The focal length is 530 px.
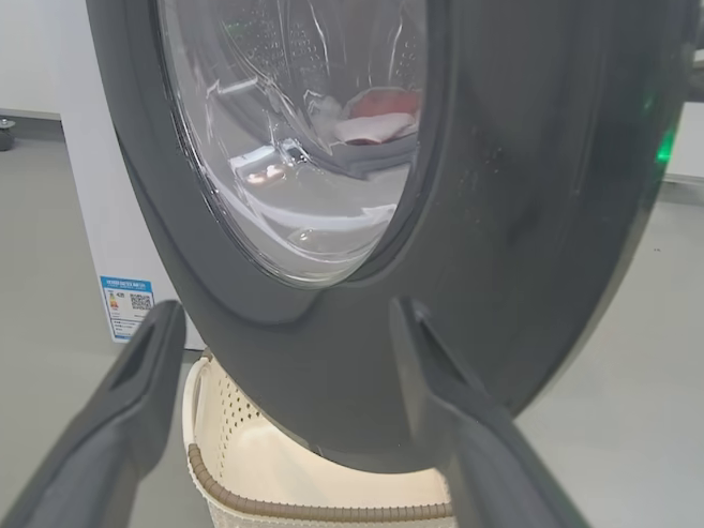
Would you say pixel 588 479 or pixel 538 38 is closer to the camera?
pixel 538 38

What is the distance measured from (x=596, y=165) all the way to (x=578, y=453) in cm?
63.9

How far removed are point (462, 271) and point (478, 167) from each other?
32 millimetres

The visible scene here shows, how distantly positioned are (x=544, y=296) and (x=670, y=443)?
693 mm

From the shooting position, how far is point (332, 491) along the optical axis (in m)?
0.58

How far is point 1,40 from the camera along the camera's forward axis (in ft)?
3.31

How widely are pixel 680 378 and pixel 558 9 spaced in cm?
84.2

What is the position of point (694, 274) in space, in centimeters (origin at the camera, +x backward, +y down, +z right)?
(-106.0, 2.1, 63.2)

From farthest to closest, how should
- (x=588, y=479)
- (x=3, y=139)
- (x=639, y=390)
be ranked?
(x=3, y=139) > (x=639, y=390) > (x=588, y=479)

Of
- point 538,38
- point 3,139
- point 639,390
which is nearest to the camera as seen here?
point 538,38

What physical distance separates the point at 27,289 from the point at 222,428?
459 mm

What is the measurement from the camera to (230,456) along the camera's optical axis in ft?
1.84

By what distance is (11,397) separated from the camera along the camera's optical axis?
60.8 cm

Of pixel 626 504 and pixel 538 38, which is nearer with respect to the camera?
pixel 538 38

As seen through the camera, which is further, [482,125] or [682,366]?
[682,366]

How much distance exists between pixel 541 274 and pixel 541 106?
4.3 cm

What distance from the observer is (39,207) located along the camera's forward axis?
967 millimetres

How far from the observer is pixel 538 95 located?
12.6 cm

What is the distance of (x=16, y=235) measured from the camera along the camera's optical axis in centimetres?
88.6

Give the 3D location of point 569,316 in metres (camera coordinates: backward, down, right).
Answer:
(-0.146, 0.014, 0.056)

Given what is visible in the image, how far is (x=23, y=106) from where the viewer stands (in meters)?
1.10

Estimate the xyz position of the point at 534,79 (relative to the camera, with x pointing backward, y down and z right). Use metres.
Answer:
(-0.125, -0.041, 0.041)

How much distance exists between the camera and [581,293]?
14.2 centimetres
